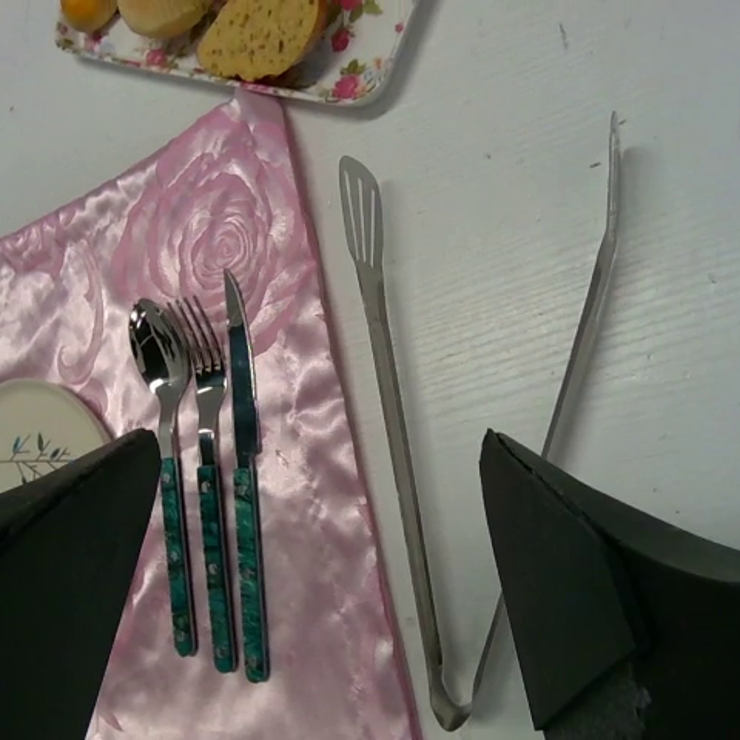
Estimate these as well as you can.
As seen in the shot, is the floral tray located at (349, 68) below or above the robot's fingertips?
Above
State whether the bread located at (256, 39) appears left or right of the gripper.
Left
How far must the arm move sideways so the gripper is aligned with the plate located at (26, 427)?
Left 0.223 meters
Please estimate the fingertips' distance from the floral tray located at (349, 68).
0.273 meters
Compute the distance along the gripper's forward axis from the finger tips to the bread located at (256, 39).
0.290 meters
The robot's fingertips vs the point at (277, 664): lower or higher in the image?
Higher
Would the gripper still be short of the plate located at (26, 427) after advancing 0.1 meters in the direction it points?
Yep
